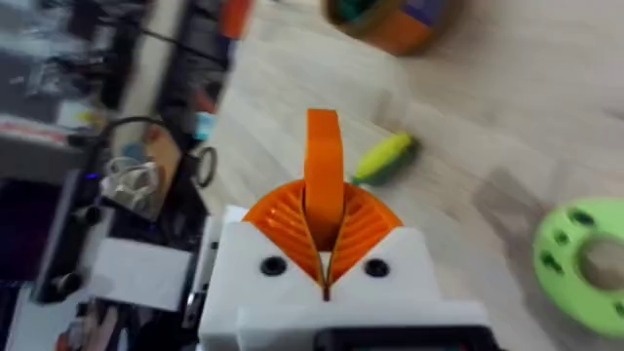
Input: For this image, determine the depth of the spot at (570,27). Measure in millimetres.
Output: roughly 312mm
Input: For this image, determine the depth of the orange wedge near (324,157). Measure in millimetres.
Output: roughly 153mm
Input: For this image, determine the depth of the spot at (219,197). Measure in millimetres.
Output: roughly 782mm
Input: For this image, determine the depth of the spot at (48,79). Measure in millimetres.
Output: roughly 3081mm
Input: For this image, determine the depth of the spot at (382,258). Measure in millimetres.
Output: roughly 123mm
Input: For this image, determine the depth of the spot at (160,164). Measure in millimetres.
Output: roughly 1363mm
